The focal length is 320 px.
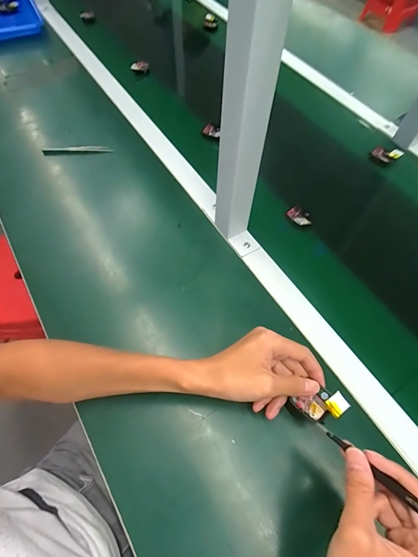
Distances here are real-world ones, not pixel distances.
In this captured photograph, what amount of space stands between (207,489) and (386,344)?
1.174 ft

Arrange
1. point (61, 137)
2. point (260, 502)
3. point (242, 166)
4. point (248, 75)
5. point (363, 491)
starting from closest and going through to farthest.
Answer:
point (363, 491)
point (248, 75)
point (260, 502)
point (242, 166)
point (61, 137)

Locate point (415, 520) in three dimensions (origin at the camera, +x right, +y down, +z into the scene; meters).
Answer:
(0.158, 0.184, 0.243)

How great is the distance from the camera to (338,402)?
343 millimetres

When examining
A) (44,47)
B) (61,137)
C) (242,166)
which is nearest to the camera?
(242,166)

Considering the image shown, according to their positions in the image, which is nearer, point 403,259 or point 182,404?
point 182,404

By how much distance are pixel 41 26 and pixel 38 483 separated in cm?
100.6

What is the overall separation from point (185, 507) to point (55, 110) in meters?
0.74

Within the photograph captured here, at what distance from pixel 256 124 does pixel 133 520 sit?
452mm

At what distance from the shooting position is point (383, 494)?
0.901 ft

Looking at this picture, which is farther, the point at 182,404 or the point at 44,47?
the point at 44,47

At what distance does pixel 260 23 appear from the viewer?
271 millimetres

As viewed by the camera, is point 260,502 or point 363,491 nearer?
point 363,491

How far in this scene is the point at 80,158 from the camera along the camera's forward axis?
615 millimetres

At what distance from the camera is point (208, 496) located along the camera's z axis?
351mm

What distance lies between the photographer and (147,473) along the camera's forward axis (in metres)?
0.36

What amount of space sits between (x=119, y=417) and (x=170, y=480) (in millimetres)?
90

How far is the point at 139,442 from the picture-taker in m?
0.37

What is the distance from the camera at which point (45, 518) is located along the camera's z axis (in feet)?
1.25

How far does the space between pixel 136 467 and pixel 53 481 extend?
0.21m

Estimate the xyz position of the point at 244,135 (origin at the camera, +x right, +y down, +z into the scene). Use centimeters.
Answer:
(4.0, -16.2, 36.2)

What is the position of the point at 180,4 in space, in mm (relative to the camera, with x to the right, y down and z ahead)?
(-97, -916, 1069)

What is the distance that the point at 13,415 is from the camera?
45.75 inches
